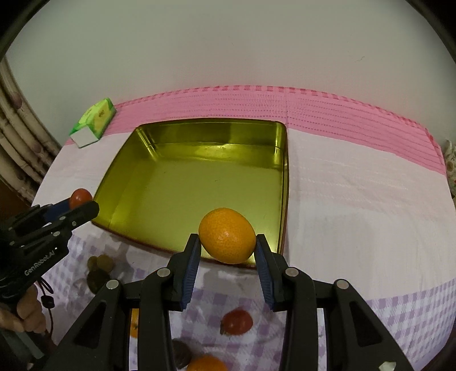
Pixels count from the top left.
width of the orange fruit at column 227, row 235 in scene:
39mm.
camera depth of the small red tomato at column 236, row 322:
125mm.
